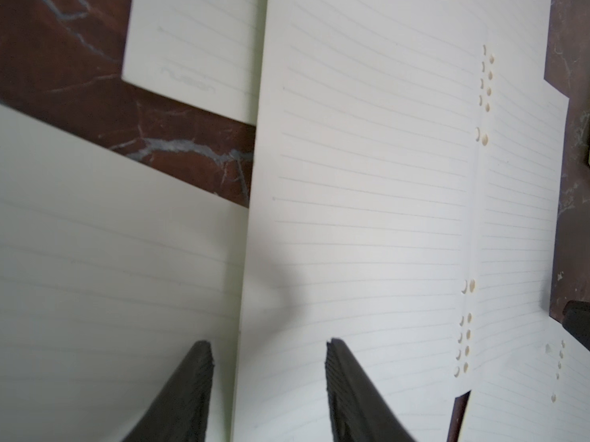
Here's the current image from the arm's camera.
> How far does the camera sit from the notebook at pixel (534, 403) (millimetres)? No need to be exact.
231 mm
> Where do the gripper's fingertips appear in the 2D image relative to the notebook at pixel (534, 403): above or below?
above
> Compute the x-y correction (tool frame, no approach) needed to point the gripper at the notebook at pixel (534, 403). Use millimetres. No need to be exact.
231 mm right / 162 mm down
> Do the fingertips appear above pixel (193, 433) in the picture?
yes
